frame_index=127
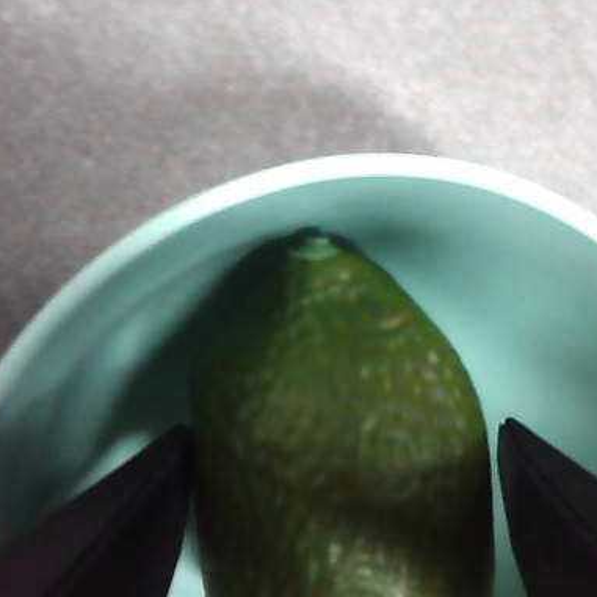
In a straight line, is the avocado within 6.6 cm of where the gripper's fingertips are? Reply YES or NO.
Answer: YES
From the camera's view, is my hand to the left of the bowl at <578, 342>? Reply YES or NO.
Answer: YES
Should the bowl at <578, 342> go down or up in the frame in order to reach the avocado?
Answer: down
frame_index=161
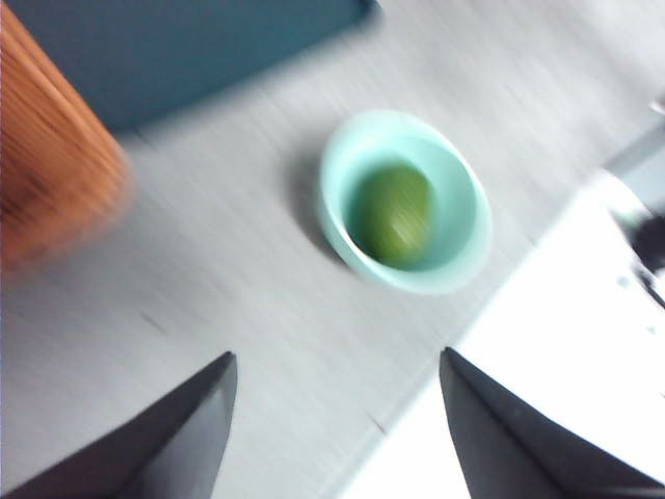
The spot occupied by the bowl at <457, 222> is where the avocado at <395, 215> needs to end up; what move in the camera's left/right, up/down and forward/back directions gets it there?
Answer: 4.9 cm to the right, 0.3 cm down, 2.9 cm forward
